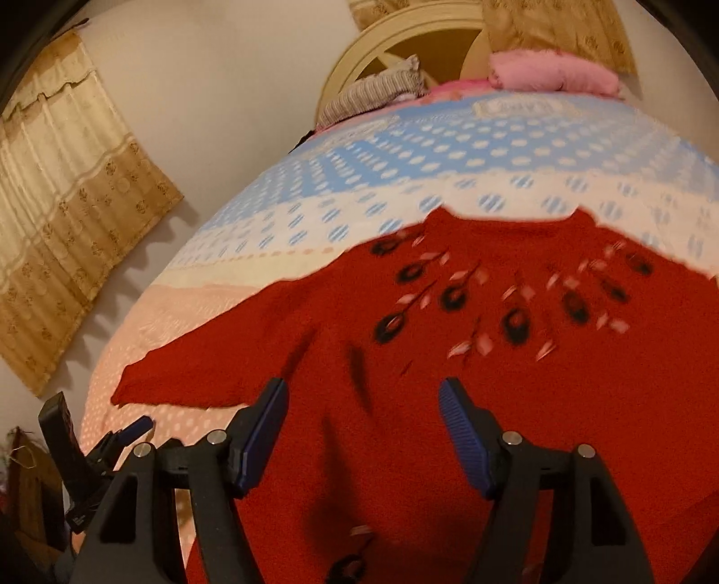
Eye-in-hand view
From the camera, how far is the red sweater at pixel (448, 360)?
0.16 m.

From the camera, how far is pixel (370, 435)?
0.14 m.

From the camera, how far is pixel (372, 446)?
0.14 m.

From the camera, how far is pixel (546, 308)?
0.15 m.

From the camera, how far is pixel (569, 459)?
0.06 m.

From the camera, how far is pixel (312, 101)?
1.39 m.

